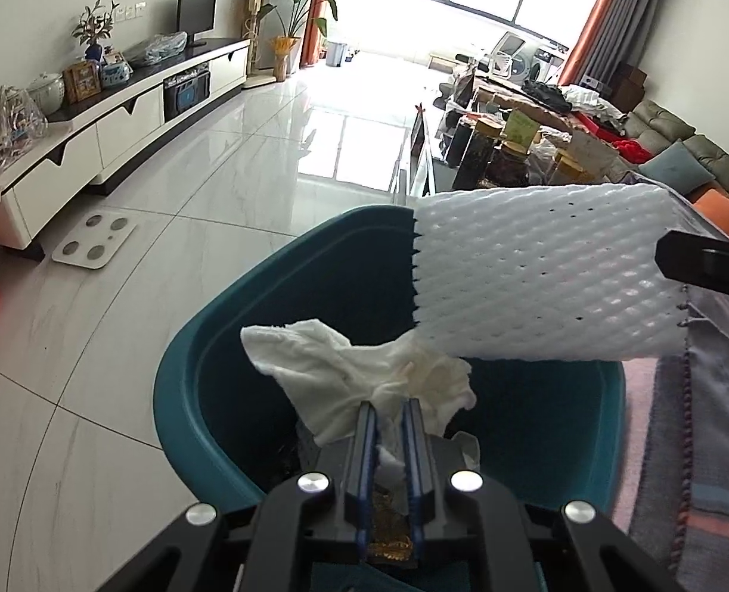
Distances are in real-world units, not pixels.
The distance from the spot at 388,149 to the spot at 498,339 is 1955 millimetres.
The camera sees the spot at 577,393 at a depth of 187 millimetres.
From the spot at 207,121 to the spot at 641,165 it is 2624 millimetres.
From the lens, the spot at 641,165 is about 1695 millimetres away.
